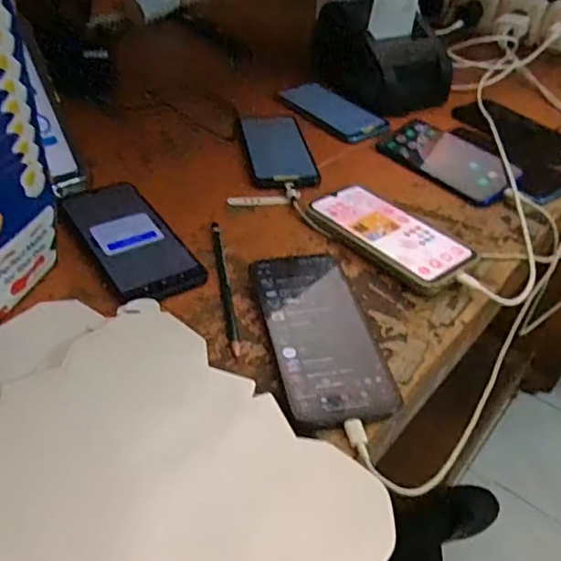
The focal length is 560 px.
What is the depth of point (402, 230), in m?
0.520
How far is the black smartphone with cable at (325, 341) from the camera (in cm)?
43.4
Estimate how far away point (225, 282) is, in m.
0.470
